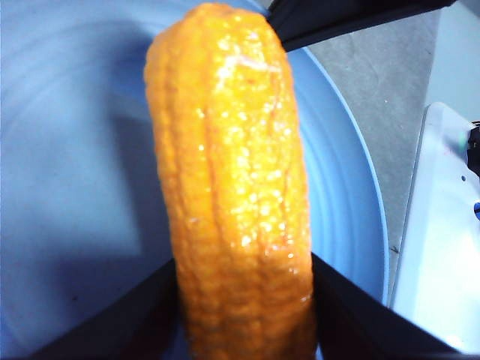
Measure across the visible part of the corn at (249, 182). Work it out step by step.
True size ~ 4.4 cm
Edge pixels: (163, 195), (306, 174)
Apparent size = sqrt((306 - 163)**2 + (195 - 174)**2) = 145 px
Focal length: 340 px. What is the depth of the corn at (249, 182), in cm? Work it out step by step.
Depth = focal length * true size / apparent size = 340 * 4.4 / 145 = 10.3 cm
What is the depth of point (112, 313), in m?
0.082
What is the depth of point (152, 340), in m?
0.091
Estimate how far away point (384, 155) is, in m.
0.323
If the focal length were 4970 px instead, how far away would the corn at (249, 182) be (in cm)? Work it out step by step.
Depth = focal length * true size / apparent size = 4970 * 4.4 / 145 = 150.8 cm
